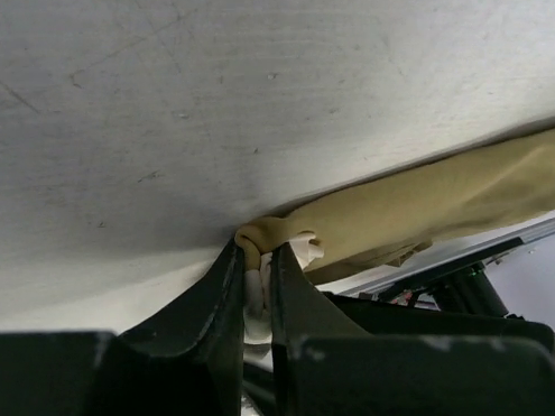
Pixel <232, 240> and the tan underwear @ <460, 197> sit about 90 mm from each other.
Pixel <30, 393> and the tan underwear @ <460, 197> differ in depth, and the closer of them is pixel <30, 393>.
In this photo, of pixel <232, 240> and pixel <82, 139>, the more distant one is pixel <232, 240>.
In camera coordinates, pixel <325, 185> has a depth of 140 mm.
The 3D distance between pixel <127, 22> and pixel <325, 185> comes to 90 mm.
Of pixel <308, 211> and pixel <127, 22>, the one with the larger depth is pixel <308, 211>.
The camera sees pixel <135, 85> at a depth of 71 mm.
